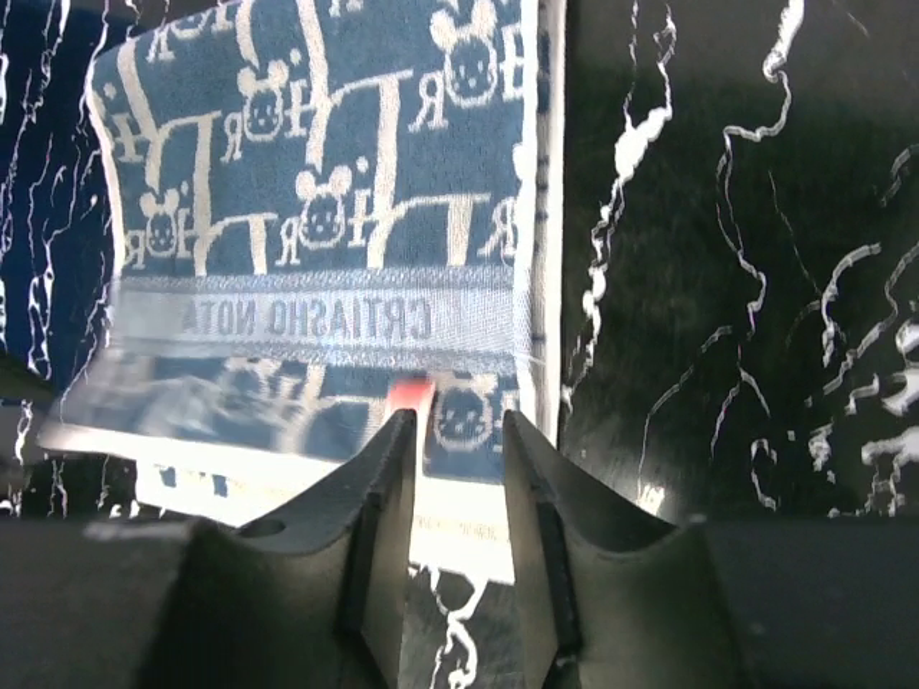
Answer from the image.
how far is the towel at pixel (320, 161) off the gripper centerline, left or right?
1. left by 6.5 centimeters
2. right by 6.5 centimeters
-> 1. left by 6.5 centimeters
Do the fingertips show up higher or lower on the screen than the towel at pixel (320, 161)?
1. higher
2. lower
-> 2. lower
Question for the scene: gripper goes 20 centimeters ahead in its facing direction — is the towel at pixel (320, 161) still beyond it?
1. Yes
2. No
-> 2. No
